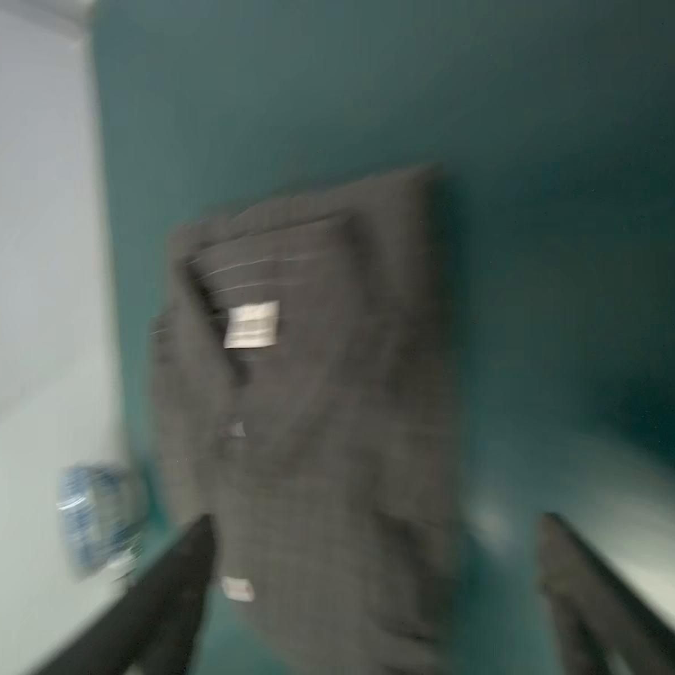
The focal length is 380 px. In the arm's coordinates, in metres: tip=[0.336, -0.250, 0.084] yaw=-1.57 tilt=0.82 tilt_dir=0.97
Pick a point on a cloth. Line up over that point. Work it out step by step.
Cloth: pixel (359, 606)
Spot straight below the gripper: (492, 461)
Offset right in the picture ~ -0.071 m
Offset up in the picture ~ -0.088 m
Picture right, in the arm's axes = (cos(yaw), sin(yaw)) = (cos(-1.57), sin(-1.57)) = (0.001, -1.000)
Picture up, in the arm's axes = (-sin(yaw), cos(yaw)) = (1.000, 0.001)
Move = offset right * picture right + offset up * picture up = -0.071 * (0.001, -1.000) + (-0.088) * (1.000, 0.001) = (-0.088, 0.071) m
Goal = tip + move = (0.336, -0.250) + (-0.088, 0.071) = (0.248, -0.179) m
Length of the move = sqrt((-0.088)**2 + 0.071**2) = 0.113 m
Lined up before moving (within 0.02 m)? 0.113 >= 0.02, so no
